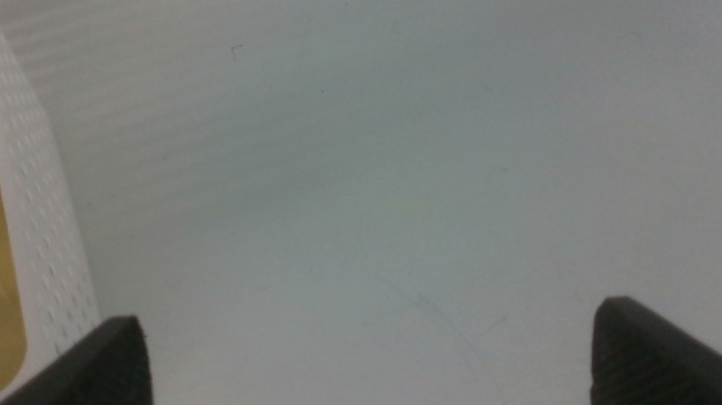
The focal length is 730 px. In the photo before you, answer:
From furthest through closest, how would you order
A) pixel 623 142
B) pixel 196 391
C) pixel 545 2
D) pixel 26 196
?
pixel 545 2 > pixel 623 142 > pixel 196 391 > pixel 26 196

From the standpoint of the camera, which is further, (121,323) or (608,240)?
(608,240)

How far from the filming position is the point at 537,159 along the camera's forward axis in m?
0.47

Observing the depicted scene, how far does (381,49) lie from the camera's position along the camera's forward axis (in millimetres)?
526

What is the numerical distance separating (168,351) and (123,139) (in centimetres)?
16.1

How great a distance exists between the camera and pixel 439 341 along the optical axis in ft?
1.33

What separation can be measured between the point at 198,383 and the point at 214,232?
0.10 metres

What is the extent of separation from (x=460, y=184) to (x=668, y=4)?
0.22m

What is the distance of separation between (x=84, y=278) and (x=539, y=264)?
25.9 cm

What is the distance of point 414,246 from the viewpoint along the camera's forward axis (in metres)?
0.44

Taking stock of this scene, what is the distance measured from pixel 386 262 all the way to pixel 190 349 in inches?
4.80

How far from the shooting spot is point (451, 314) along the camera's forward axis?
41.2 centimetres

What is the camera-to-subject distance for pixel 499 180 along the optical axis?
0.46 m

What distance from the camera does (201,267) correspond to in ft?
1.44

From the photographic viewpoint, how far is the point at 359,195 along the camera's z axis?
0.46 m

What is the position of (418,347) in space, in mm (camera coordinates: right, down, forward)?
(32, 80, 403)

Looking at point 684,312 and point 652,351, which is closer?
point 652,351

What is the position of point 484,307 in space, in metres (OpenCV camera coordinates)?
(0.069, 0.059, 0.413)

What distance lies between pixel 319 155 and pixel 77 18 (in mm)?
234

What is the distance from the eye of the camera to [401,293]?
421 millimetres

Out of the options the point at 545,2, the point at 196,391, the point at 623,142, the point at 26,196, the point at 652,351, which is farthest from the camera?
the point at 545,2

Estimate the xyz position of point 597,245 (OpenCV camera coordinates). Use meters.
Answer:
(0.138, 0.025, 0.429)

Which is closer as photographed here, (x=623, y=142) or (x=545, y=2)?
(x=623, y=142)
